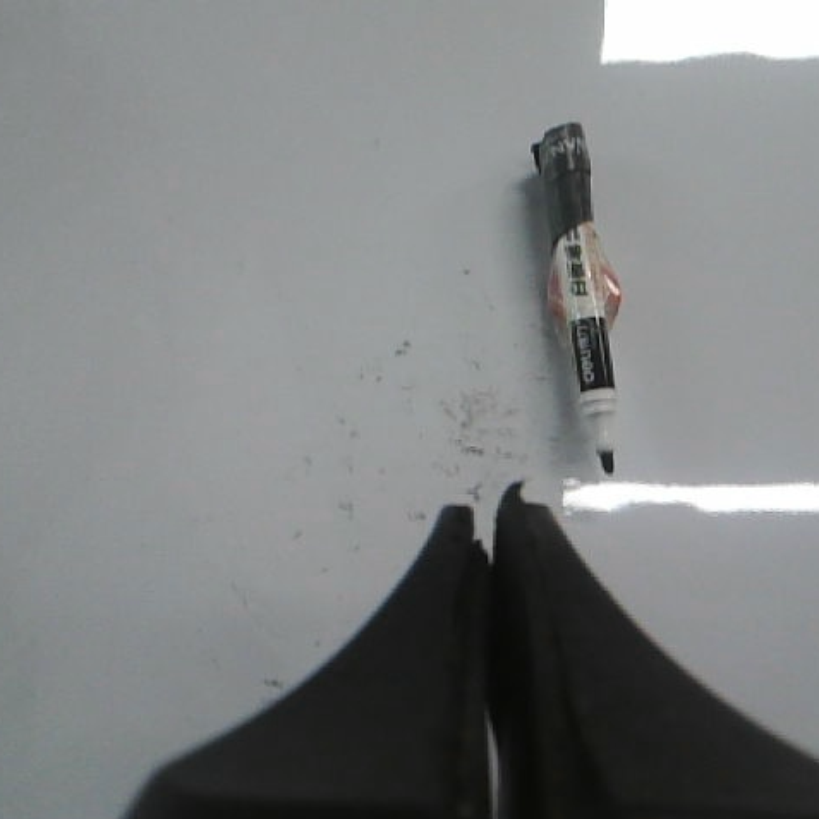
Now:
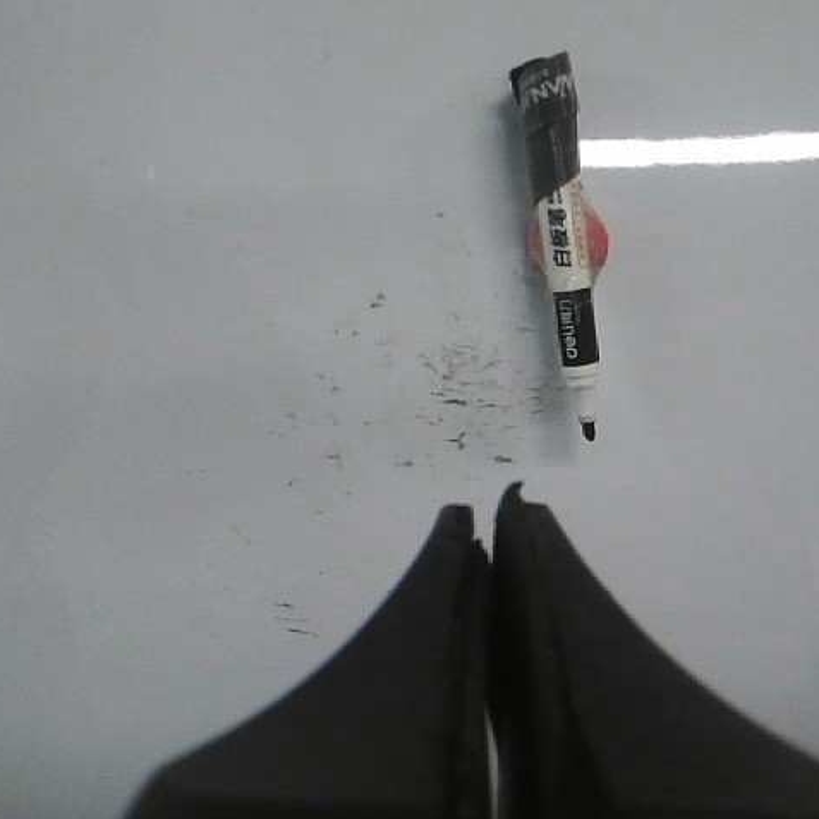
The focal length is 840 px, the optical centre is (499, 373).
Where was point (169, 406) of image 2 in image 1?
[188, 446]
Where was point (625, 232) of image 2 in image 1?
[637, 291]
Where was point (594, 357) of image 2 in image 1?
[611, 385]
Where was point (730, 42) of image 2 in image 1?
[719, 138]
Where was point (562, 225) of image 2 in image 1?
[578, 259]
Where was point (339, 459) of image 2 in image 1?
[351, 507]
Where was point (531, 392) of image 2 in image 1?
[548, 442]
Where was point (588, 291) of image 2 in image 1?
[603, 322]
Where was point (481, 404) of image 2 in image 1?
[498, 453]
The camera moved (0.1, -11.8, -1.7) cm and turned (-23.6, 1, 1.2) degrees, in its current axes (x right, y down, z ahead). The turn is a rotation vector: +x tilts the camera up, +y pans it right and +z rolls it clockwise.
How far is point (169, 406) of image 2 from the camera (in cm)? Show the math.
In image 1: (188, 446)
Lens distortion: small
Corrected for the turn = (188, 446) rotated by (23.6, -1, -1.2) degrees = (153, 96)
Shift in y = 96 - 406 = -310 px
Pixels from centre = 96 - 373 = -277 px
Depth = (focal length * move down - pixels from centre * move ahead) / shift = (840 * (-11.8) - (-277) * (-1.7)) / (-310) = (-9912 - 470.9) / (-310) = -10382.9 / (-310) = 33.5 cm
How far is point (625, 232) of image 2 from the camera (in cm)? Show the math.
In image 1: (637, 291)
Lens distortion: small
Corrected for the turn = (637, 291) rotated by (23.6, -1, -1.2) degrees = (634, -98)
Shift in y = -98 - 232 = -330 px
Pixels from centre = -98 - 373 = -471 px
Depth = (focal length * move down - pixels from centre * move ahead) / shift = (840 * (-11.8) - (-471) * (-1.7)) / (-330) = (-9912 - 800.7) / (-330) = -10712.7 / (-330) = 32.5 cm
